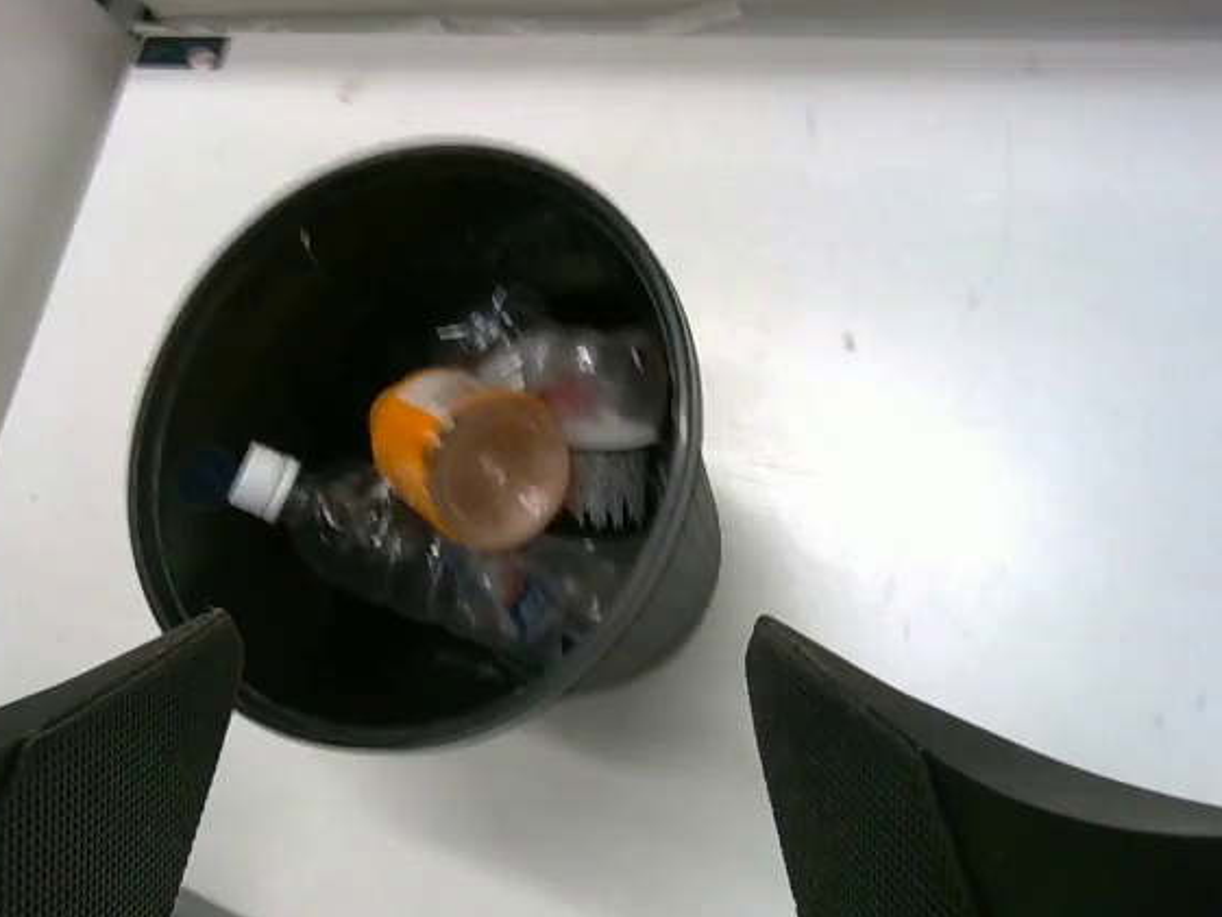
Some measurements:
Confirm or deny: the white cap is wider than 1 centimetre. Write 1 for yes and 0 for no.
1
